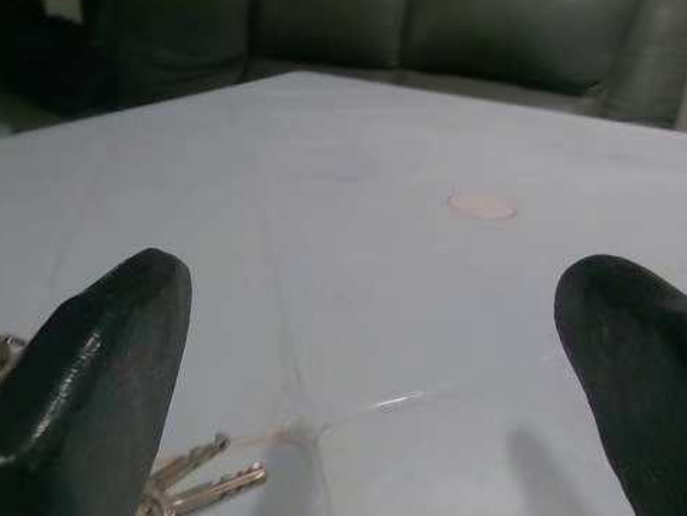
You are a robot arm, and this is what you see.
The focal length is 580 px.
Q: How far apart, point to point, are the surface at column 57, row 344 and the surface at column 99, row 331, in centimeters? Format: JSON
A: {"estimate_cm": 0.5}
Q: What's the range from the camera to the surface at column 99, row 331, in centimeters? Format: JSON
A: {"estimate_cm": 6.8}
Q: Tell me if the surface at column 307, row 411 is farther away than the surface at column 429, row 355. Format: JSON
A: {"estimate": false}
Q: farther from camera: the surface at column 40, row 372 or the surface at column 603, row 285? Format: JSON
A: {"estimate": "surface at column 603, row 285"}
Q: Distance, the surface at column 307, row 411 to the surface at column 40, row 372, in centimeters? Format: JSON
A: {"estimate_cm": 15.6}
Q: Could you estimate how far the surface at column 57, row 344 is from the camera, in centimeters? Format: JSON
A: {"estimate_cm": 6.5}
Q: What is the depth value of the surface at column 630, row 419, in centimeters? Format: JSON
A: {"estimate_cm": 8.1}
